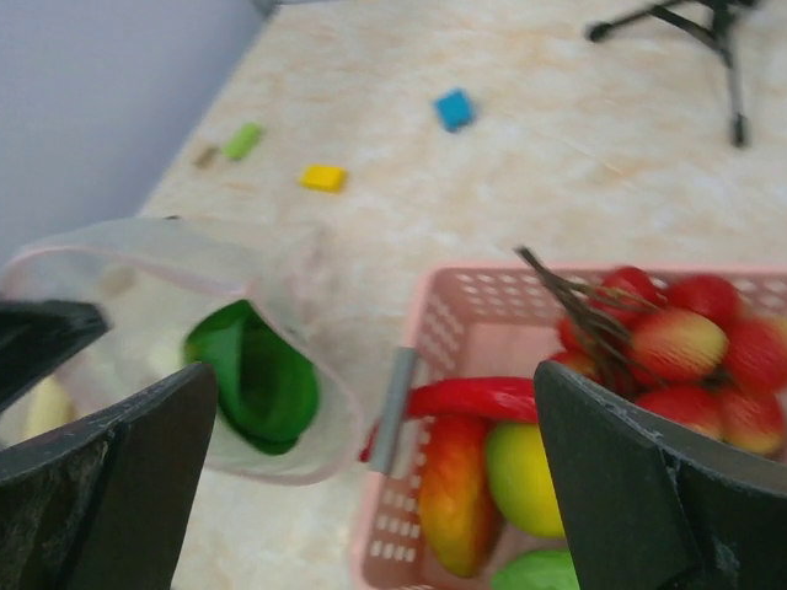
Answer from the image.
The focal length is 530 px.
<question>To get the yellow fruit at column 517, row 461 centred in the shot as soon as possible, should the camera turn left or right?
Options: left | right</question>
<answer>right</answer>
<question>From the camera's view, which way, right or left, would the gripper need to slide to meet the yellow fruit at column 517, row 461?
Options: left | right</question>
<answer>right</answer>
